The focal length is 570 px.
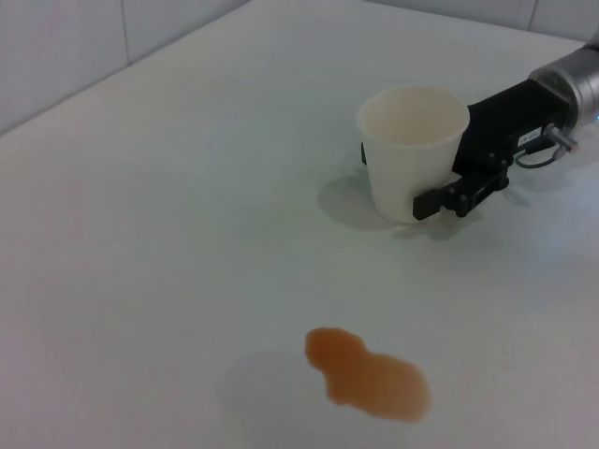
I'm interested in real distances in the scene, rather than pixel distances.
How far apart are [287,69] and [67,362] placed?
0.432 m

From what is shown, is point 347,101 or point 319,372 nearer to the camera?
point 319,372

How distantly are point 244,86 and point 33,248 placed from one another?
300 millimetres

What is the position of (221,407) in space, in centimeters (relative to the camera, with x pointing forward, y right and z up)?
(29.5, -3.7, -9.3)

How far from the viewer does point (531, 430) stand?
0.297 m

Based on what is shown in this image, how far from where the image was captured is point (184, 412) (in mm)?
291

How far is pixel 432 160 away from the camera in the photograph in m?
0.379

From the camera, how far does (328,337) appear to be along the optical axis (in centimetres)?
33.7

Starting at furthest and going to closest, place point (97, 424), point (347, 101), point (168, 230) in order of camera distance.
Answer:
point (347, 101) > point (168, 230) > point (97, 424)

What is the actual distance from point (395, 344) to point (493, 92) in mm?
402

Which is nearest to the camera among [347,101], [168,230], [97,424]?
[97,424]

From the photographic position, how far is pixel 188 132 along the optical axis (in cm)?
51.6

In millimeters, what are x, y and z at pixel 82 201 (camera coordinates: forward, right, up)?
(424, -155, 19)

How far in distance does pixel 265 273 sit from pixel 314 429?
117 mm

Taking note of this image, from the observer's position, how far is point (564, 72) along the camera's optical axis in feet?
1.383

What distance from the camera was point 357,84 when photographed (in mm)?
624

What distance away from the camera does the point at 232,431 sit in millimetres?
285

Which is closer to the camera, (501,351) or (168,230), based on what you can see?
(501,351)

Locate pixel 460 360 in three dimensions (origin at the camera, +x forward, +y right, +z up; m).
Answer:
(0.330, 0.096, -0.077)

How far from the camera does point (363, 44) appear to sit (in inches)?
28.40

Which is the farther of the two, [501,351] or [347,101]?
[347,101]

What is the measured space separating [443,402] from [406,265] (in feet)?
0.360

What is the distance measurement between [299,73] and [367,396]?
42.4cm
